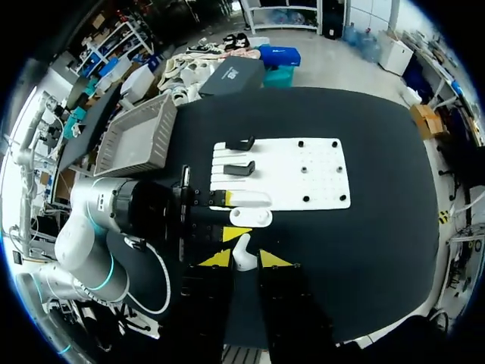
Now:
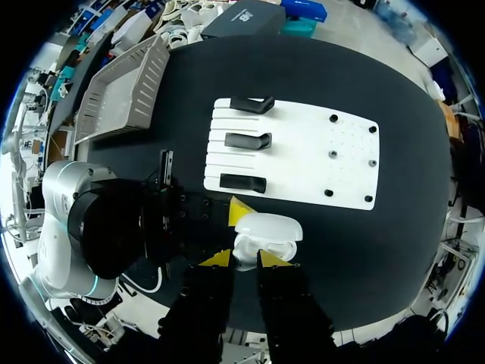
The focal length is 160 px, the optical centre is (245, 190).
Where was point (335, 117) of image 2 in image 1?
[302, 142]
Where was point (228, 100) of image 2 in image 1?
[224, 143]
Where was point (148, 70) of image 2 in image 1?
[162, 122]
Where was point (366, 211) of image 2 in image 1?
[343, 209]
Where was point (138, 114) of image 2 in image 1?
[156, 155]
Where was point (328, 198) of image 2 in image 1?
[306, 203]
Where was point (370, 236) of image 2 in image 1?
[356, 231]
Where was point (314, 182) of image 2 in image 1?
[292, 193]
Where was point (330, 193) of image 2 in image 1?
[307, 199]
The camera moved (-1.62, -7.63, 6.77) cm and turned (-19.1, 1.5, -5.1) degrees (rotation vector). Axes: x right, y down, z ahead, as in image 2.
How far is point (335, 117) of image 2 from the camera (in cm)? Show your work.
Match in image 1: (302, 142)
Lens distortion: too large to triangulate
Depth ≈ 20.3 cm
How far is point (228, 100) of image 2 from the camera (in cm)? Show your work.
Match in image 1: (224, 143)
Lens distortion: too large to triangulate
Depth ≈ 24.0 cm
